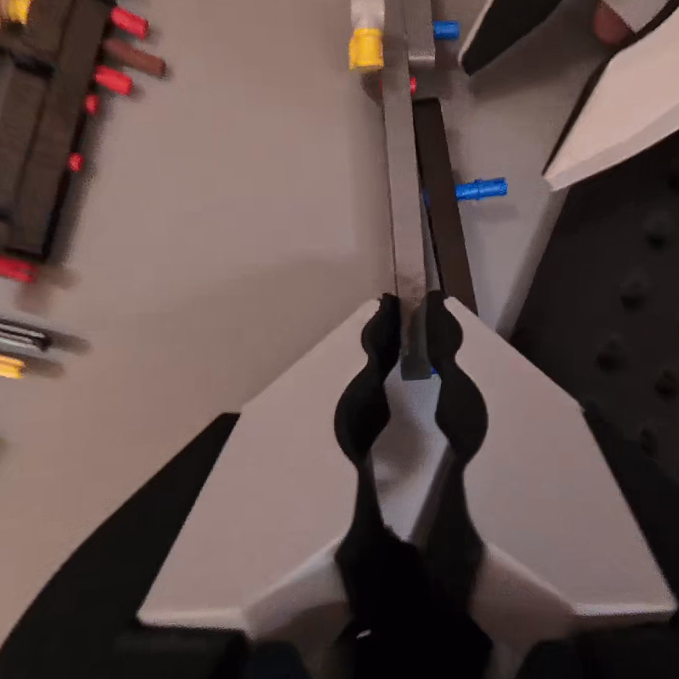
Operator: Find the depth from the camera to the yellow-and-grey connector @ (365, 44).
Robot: Close to 140mm.
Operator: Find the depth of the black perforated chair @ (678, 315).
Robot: Close to 160mm.
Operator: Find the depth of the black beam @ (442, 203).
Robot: Close to 149mm.
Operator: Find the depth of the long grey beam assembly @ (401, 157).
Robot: Close to 149mm.
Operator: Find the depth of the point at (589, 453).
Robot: Close to 81mm.
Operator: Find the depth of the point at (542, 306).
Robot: Close to 164mm.
